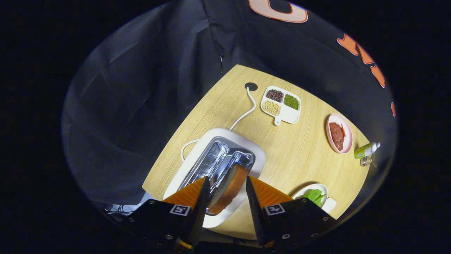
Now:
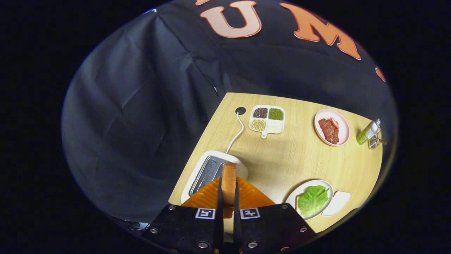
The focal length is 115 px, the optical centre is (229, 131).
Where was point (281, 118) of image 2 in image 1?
[296, 108]
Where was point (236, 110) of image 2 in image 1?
[246, 85]
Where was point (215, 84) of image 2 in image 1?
[223, 54]
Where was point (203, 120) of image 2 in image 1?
[198, 88]
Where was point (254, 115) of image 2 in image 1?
[268, 95]
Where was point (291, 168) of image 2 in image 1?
[298, 166]
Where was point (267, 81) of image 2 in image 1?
[284, 66]
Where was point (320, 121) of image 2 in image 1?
[331, 124]
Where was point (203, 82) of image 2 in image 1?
[211, 49]
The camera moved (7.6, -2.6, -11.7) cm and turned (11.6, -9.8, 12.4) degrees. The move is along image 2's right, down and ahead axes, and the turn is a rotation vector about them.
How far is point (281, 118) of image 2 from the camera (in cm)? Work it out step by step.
Match in image 1: (296, 108)
Lens distortion: too large to triangulate
Depth: about 47.6 cm
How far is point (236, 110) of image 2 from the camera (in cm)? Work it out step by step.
Match in image 1: (246, 85)
Lens distortion: too large to triangulate
Depth: about 59.7 cm
